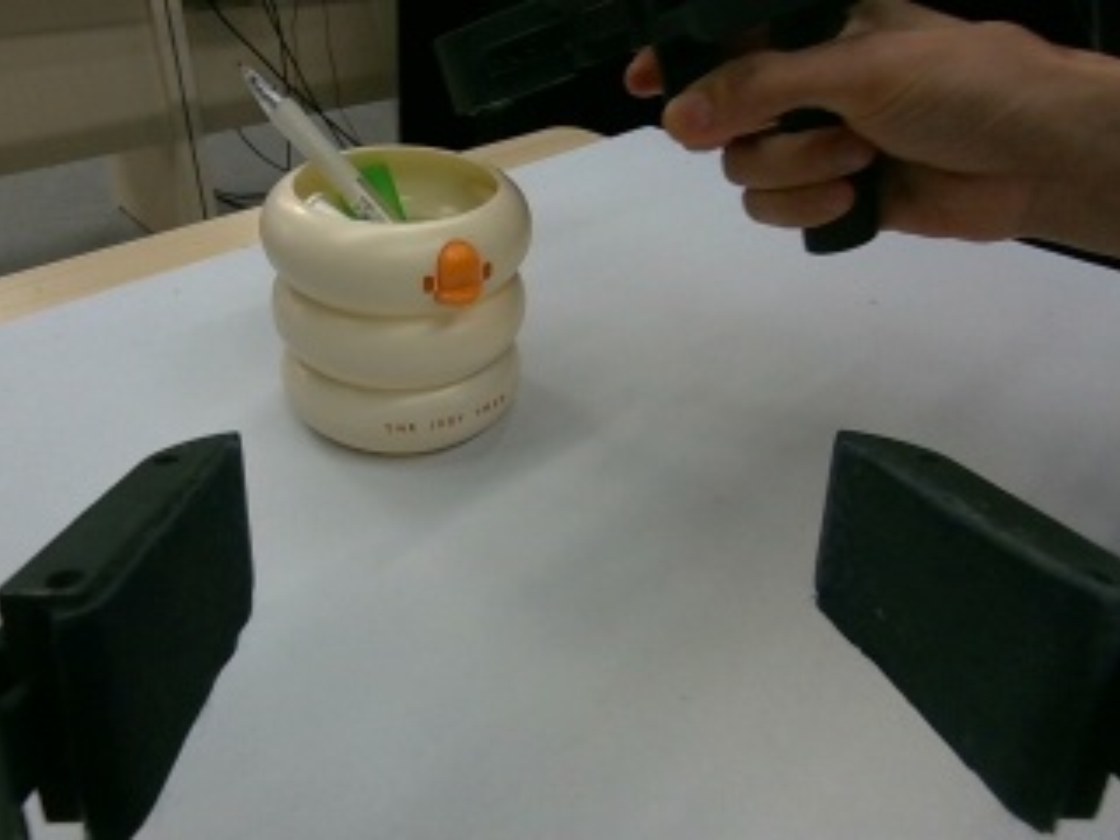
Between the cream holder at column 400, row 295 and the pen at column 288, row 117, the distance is 8.3 centimeters.
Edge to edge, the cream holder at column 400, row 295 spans 9.4 centimeters.
